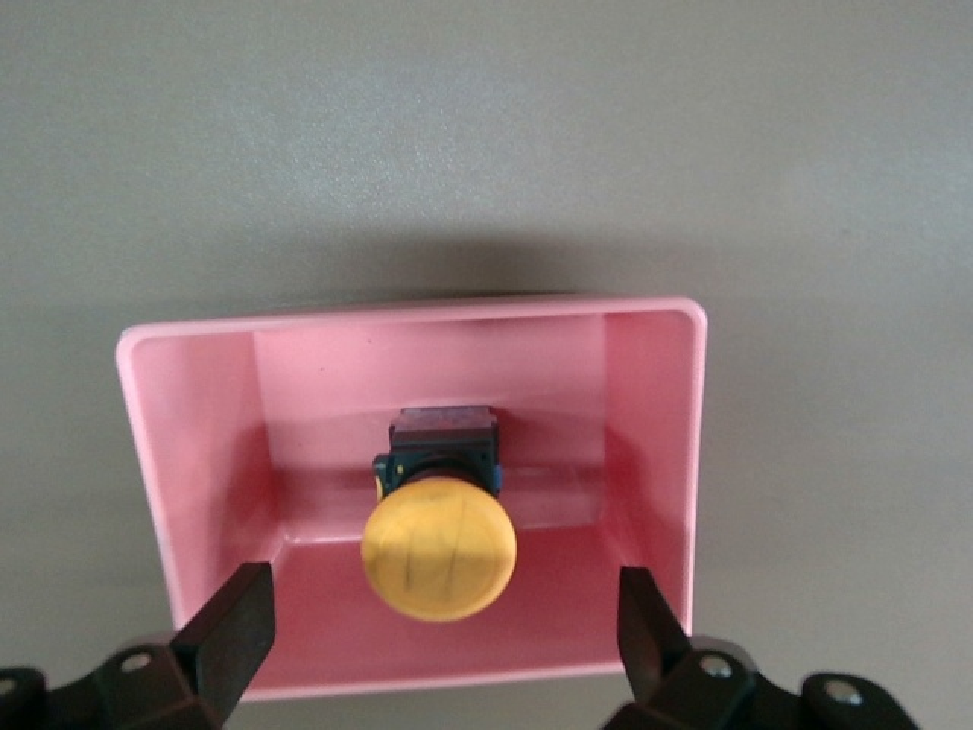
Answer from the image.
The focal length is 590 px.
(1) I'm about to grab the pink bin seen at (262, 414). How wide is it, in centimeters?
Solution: 14.2 cm
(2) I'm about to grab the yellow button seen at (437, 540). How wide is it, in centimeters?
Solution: 3.8 cm
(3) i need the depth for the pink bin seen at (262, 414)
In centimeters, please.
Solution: 21.2 cm
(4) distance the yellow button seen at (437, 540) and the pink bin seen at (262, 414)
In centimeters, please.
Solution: 10.2 cm
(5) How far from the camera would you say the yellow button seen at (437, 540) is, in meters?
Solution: 0.143 m
